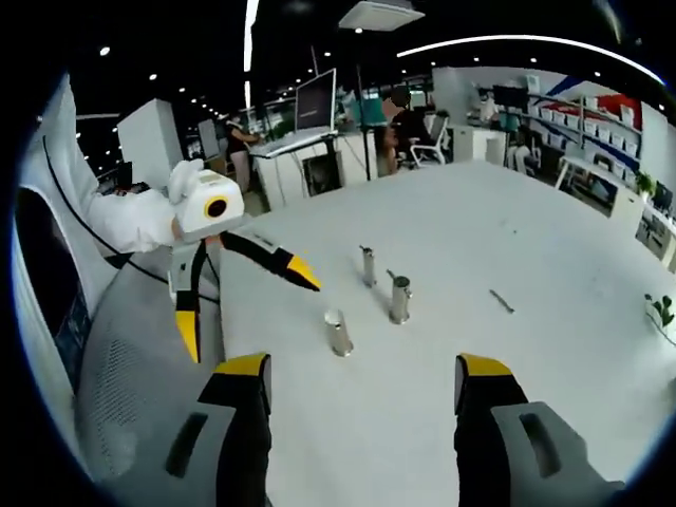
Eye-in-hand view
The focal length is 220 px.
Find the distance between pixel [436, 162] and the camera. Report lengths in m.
Pixel [436, 162] sits 2.21 meters from the camera.

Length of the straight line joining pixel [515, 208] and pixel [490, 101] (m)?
Going straight from pixel [515, 208] to pixel [490, 101] covers 4.26 meters.

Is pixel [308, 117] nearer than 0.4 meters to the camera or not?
no

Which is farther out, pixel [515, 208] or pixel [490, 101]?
Of pixel [515, 208] and pixel [490, 101], the one with the larger depth is pixel [490, 101].

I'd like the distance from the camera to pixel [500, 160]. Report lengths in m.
The camera is separated from pixel [500, 160] by 3.03 meters.

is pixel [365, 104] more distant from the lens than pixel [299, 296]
yes

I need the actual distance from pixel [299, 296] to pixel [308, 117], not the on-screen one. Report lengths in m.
Taking depth into account, pixel [299, 296] and pixel [308, 117] are 0.79 meters apart.

